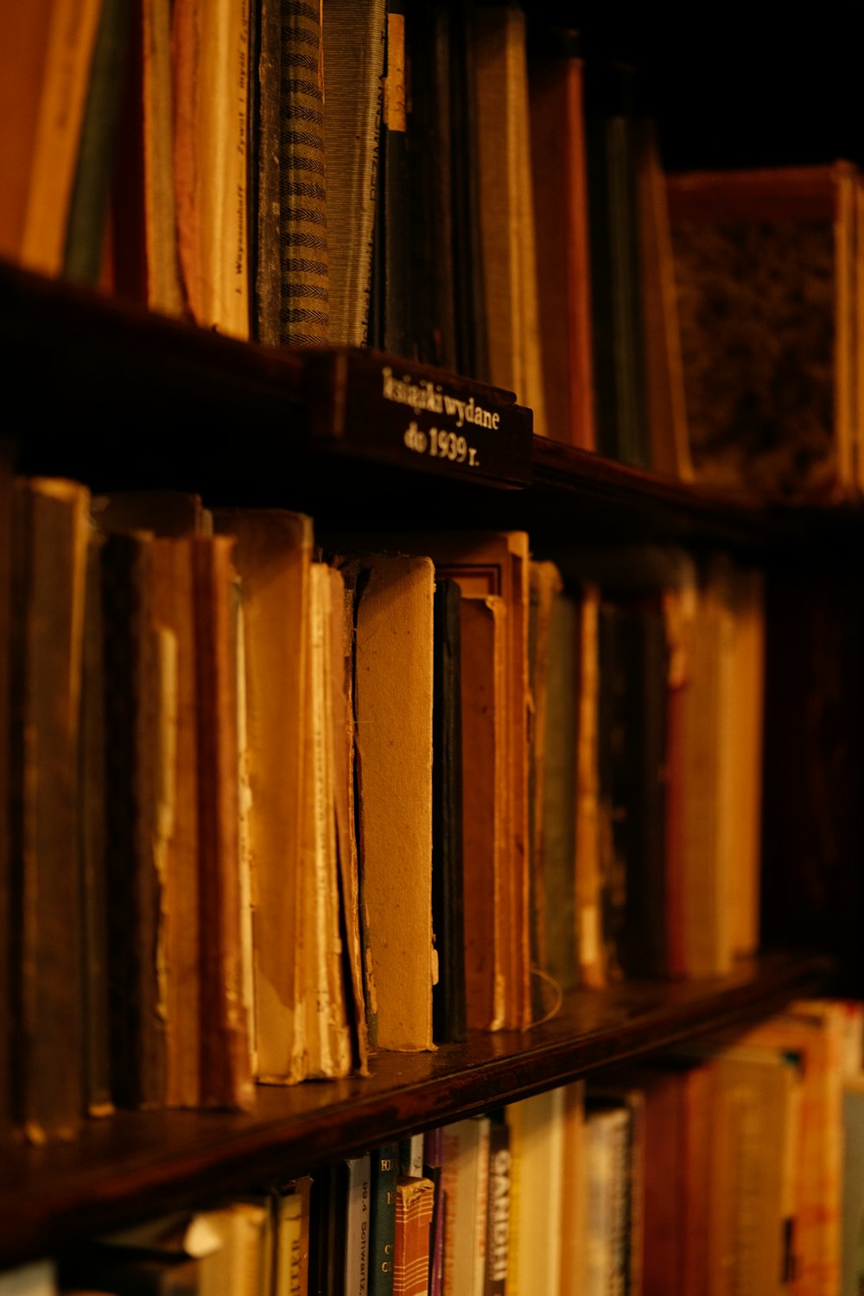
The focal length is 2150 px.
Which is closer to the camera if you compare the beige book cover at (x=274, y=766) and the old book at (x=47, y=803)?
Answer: Looks like the old book.
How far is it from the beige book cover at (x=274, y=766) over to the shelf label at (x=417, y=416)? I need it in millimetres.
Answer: Somewhere around 135 millimetres.
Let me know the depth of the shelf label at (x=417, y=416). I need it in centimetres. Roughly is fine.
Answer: The camera is 75 centimetres from the shelf label at (x=417, y=416).
